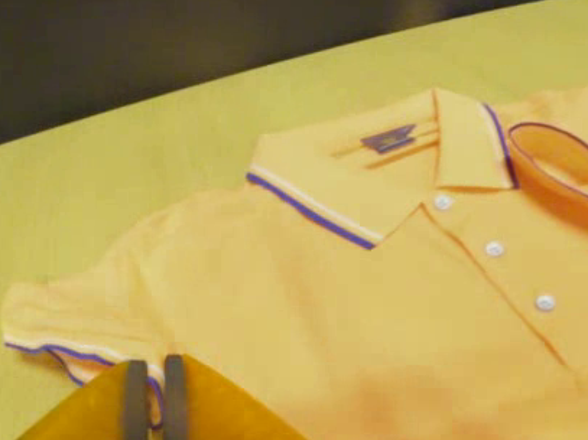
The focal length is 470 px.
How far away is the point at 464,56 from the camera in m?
0.438

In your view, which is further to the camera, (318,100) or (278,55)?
(278,55)

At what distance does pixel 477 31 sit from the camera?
0.481m

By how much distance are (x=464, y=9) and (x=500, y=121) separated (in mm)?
292

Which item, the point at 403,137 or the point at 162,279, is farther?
the point at 403,137

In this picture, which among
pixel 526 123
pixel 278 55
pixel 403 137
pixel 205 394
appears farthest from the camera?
pixel 278 55

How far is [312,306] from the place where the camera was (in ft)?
0.689

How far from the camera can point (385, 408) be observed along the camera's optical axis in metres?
0.161

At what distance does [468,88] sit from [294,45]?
0.687ft

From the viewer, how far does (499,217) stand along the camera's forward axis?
266mm

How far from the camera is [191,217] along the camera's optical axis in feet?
0.894

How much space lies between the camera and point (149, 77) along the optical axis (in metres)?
0.466

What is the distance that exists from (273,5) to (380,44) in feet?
0.434

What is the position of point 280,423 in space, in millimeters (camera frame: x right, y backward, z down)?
(1, -103, 56)

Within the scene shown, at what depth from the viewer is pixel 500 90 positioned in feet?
1.241

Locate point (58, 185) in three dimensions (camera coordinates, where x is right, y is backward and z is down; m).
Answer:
(-0.198, -0.352, -0.030)

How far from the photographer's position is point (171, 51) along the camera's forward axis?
454mm

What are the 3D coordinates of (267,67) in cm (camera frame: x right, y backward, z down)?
(-2.3, -48.8, -19.1)

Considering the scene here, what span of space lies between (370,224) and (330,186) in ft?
0.147

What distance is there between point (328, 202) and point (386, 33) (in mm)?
333

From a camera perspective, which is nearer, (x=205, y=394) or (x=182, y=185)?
(x=205, y=394)

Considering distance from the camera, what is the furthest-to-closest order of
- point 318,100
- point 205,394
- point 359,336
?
point 318,100
point 359,336
point 205,394

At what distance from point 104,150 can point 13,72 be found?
17.8cm
